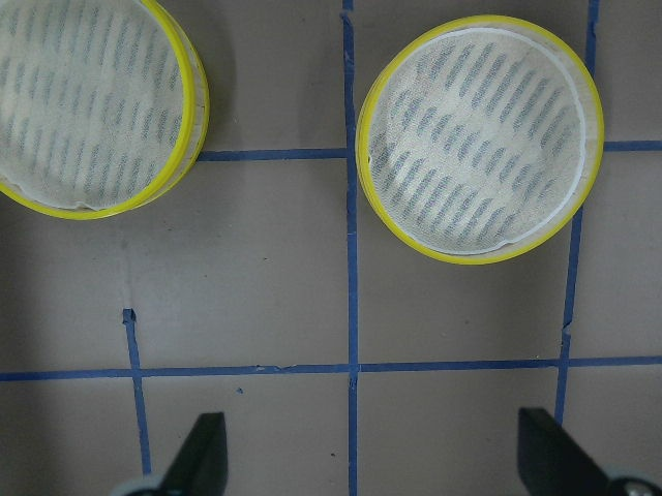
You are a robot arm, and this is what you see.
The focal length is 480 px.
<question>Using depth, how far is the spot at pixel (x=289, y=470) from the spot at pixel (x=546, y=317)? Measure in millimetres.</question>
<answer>345 millimetres.</answer>
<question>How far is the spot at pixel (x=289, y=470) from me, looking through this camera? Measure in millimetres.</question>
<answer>569 millimetres.</answer>
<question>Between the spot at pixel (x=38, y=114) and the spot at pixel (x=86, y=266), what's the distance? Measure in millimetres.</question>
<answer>160 millimetres.</answer>
